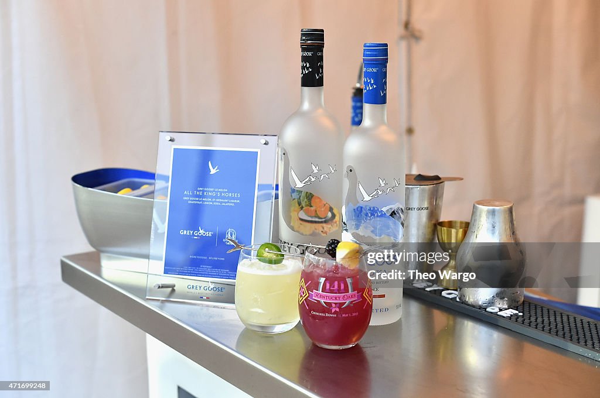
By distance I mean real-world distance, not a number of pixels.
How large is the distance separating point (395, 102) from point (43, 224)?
1.23 meters

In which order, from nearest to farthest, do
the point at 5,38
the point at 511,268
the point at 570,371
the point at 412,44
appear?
1. the point at 570,371
2. the point at 511,268
3. the point at 5,38
4. the point at 412,44

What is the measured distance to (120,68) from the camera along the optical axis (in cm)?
155

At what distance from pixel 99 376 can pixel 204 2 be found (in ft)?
3.42

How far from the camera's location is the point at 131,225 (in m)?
1.04

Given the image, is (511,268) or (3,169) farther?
(3,169)

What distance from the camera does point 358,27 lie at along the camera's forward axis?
1.92 meters

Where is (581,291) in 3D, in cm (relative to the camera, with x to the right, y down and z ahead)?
(104, 34, 223)

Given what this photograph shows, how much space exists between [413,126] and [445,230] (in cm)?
124

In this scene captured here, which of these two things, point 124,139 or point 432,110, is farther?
point 432,110

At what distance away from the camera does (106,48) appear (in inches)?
59.9

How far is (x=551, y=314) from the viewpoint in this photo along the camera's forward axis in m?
0.88

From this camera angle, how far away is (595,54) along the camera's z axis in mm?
2314

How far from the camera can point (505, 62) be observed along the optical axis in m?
2.23

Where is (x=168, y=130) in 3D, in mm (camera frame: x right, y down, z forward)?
(-358, -187, 1642)

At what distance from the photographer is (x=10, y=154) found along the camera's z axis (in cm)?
144

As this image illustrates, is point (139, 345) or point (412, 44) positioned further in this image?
point (412, 44)

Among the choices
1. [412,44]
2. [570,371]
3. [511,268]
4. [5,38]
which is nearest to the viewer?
[570,371]

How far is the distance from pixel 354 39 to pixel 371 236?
4.05 ft

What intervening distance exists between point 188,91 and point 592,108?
1.60 meters

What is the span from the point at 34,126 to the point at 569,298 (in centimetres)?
193

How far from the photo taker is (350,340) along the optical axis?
2.48 ft

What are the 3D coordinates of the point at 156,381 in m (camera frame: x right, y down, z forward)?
(-0.25, 0.32, 1.06)
